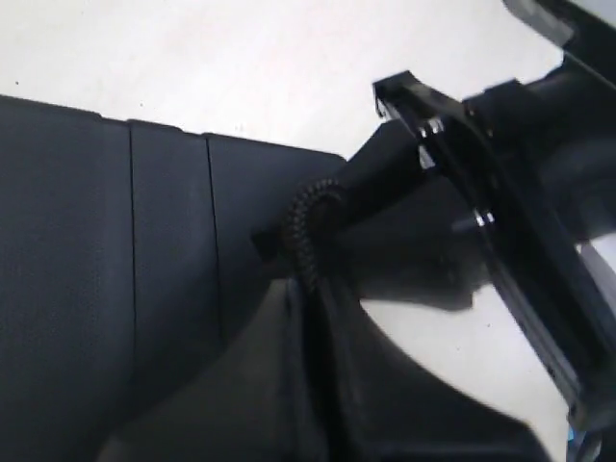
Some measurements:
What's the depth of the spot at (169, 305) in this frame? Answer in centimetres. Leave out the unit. 19.8
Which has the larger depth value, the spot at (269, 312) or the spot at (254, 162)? spot at (254, 162)
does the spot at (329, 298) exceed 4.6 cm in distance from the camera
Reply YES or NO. YES.
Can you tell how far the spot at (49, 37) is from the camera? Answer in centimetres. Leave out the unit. 27.8
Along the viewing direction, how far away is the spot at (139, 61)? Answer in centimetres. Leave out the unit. 30.4
